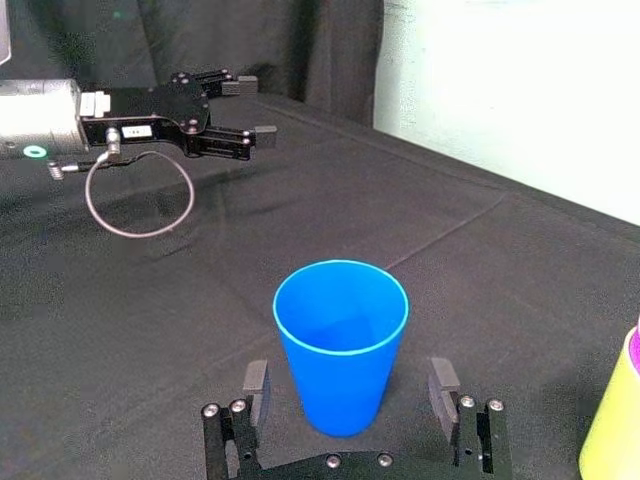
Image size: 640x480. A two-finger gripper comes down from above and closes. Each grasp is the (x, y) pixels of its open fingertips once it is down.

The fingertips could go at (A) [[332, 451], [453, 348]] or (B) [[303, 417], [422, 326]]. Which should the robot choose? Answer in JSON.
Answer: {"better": "B", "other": "slips"}

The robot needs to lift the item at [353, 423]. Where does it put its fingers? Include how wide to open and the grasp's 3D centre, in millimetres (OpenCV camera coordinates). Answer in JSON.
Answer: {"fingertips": [[257, 342], [423, 343]], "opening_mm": 85, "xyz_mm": [8, 50, 202]}

